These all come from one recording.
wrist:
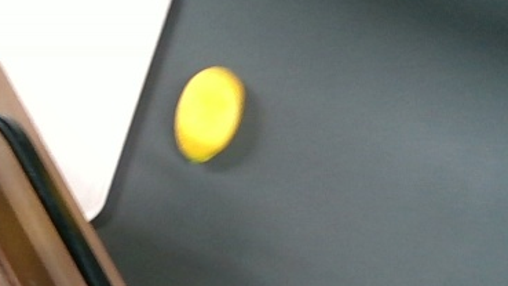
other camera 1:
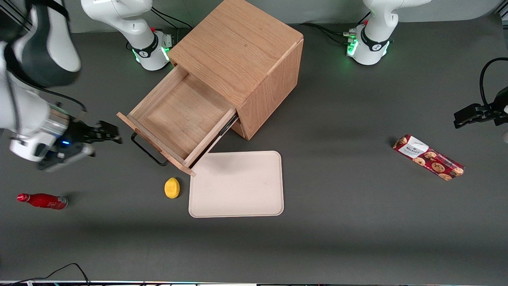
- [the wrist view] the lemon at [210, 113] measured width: 58 mm
